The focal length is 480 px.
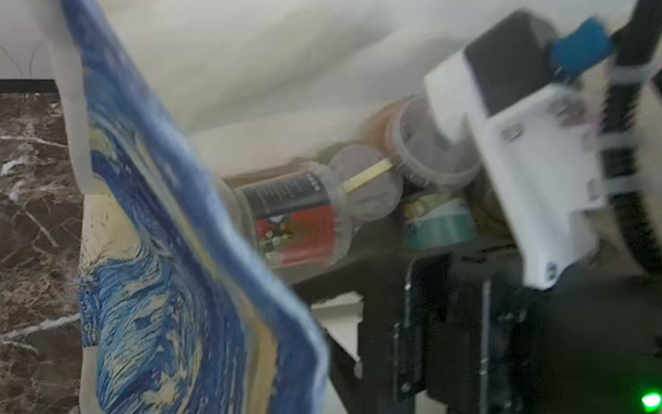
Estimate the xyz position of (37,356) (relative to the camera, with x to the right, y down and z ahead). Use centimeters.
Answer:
(-19.2, 9.1, 29.3)

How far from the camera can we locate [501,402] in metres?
0.175

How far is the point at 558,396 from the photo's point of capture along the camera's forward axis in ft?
0.556

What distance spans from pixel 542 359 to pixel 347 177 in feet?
0.597

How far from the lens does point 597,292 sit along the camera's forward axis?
0.171m

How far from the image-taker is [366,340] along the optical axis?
17.4cm

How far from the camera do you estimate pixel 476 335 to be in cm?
16.4

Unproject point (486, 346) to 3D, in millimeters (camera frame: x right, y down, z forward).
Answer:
(47, 41, 163)

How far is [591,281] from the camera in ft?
0.576

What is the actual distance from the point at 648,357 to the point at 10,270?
0.358 m

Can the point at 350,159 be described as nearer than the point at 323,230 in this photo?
No

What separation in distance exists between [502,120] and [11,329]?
0.315m

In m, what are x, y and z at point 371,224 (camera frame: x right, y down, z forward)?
(0.024, 0.010, 0.331)

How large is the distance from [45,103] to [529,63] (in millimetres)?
397

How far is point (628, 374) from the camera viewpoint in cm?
15.5

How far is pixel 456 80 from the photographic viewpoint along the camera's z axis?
19.0 centimetres

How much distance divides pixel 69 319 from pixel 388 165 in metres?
0.241

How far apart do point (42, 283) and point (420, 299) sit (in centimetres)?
27.7

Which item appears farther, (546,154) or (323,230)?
(323,230)

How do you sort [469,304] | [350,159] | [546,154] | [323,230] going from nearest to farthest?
1. [469,304]
2. [546,154]
3. [323,230]
4. [350,159]

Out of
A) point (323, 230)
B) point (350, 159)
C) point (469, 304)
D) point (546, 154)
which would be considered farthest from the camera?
point (350, 159)

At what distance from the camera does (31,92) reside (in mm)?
404
